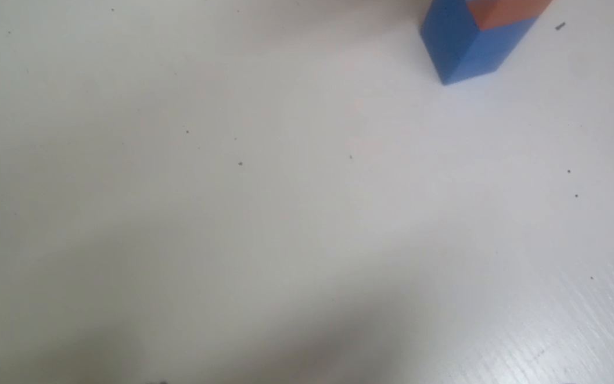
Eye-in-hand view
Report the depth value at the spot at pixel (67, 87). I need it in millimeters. It's about 168 mm away.
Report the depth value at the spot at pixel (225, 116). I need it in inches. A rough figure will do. Maybe 7 in.
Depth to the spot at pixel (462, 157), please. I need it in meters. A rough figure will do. Maybe 0.16 m.
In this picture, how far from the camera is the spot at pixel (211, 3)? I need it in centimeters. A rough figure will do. Around 18 cm.
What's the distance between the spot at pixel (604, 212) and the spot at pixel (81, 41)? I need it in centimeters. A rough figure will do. Estimated: 24 cm.
